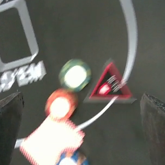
Estimate the camera's range to the point at (160, 0). I need it in inches. 11 inches
What's the depth to the green chip at (74, 75)? I need it in inches. 12 inches
Let me check the distance from the point at (154, 138) to the red chip at (61, 104). I need it in inches. 8 inches
What's the depth to the dark triangular marker at (110, 84)? I need it in inches. 12 inches
camera distance: the red chip at (61, 104) less than the point at (154, 138)? Reply YES or NO. NO
What is the depth value of the point at (24, 113)? I need it in inches. 14 inches
Say how far the dark triangular marker at (110, 84) is from the green chip at (74, 75). I need it in inches. 2 inches
Quick one: depth of the point at (154, 154)? I need it in inches. 5 inches
